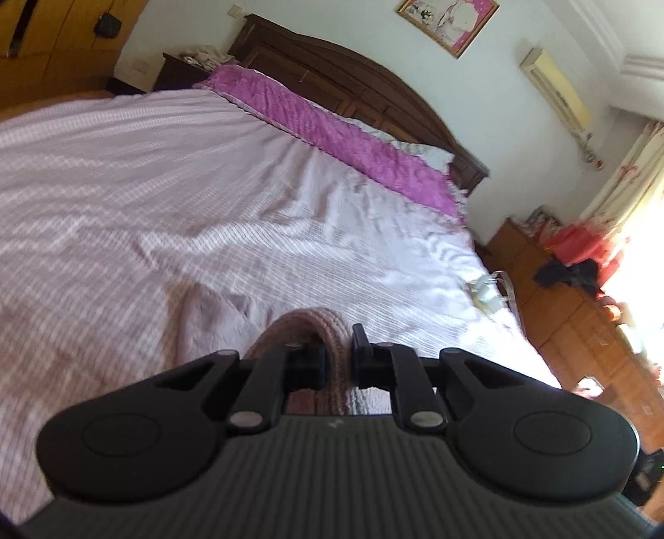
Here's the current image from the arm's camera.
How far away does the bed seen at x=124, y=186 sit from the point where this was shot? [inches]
15 in
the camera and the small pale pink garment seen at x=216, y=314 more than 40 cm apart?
no
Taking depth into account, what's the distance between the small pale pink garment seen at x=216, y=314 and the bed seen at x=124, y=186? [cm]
27 cm
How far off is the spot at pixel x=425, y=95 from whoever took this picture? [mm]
2024 mm
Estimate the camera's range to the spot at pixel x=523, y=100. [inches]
78 in
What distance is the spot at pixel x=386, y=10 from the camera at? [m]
1.70 m
